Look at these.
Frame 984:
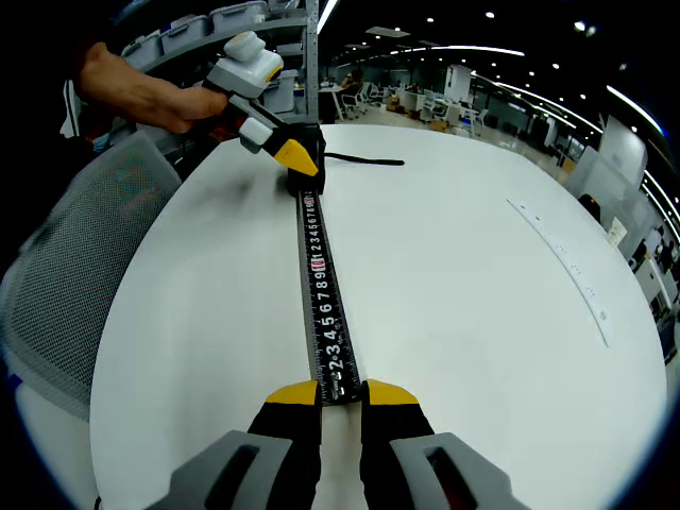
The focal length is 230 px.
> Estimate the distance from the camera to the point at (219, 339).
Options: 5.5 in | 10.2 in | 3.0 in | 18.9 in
5.5 in
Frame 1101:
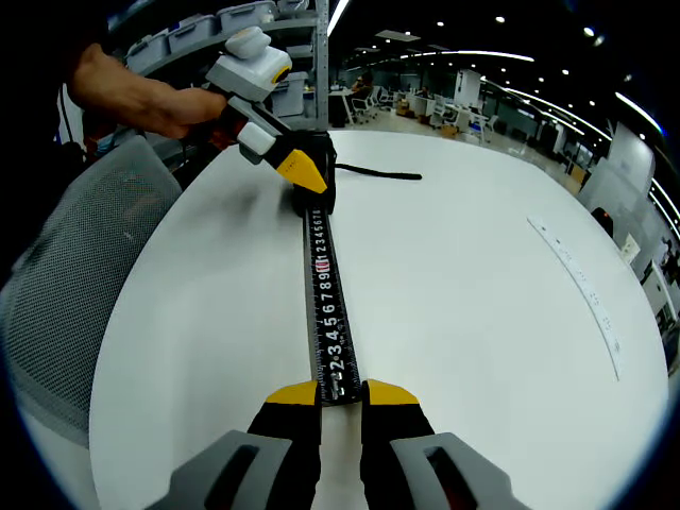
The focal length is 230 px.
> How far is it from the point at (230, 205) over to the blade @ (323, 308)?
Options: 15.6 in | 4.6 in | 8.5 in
8.5 in
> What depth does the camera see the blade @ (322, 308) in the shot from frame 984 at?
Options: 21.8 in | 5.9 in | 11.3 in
5.9 in
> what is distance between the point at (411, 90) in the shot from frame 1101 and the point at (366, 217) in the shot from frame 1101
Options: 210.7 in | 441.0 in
210.7 in
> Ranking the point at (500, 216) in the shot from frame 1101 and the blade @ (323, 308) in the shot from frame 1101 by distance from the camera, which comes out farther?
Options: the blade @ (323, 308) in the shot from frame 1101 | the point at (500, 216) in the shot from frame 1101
the point at (500, 216) in the shot from frame 1101
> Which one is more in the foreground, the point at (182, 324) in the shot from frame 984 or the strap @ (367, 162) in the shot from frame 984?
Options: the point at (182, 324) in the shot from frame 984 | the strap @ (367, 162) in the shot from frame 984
the point at (182, 324) in the shot from frame 984
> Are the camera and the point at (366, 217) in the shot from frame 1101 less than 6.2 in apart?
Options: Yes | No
No
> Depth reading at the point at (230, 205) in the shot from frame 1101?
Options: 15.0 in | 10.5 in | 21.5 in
10.5 in
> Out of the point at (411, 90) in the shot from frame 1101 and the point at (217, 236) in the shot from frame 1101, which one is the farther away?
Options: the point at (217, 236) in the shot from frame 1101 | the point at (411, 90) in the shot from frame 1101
the point at (411, 90) in the shot from frame 1101
